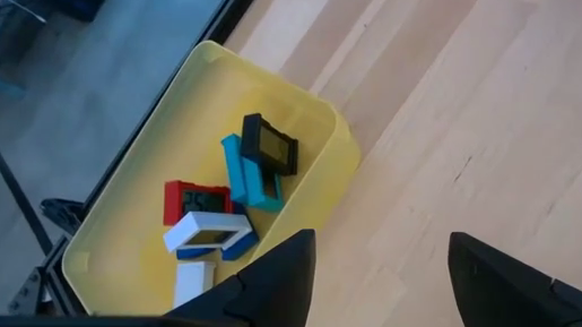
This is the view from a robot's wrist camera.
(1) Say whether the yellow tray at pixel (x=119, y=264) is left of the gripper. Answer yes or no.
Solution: Yes
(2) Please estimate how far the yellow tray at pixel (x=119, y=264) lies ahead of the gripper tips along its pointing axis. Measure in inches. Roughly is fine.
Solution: 9 inches
